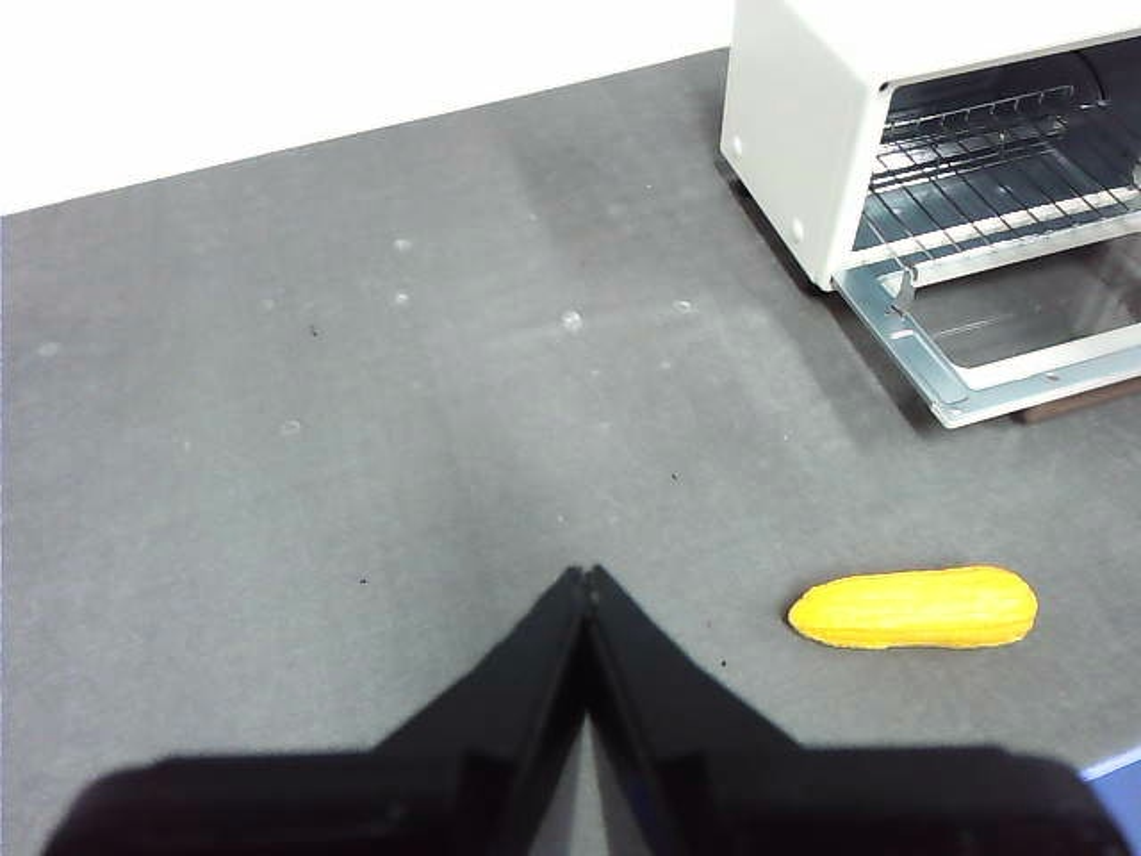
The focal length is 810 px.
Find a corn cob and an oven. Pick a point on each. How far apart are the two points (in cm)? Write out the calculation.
Corn cob: pixel (913, 609), depth ≈ 45.2 cm
Oven: pixel (927, 143), depth ≈ 73.9 cm
Gap across the image ≈ 38.2 cm
Depth gap = 73.9 − 45.2 = 28.7 cm
Straight-line distance = √(gap across the image² + depth gap²) = √(38.2² + 28.7²) = 47.8 cm
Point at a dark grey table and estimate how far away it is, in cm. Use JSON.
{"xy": [357, 446], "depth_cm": 59.0}
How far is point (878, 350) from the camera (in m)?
0.618
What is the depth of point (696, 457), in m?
0.568
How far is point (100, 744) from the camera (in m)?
0.466
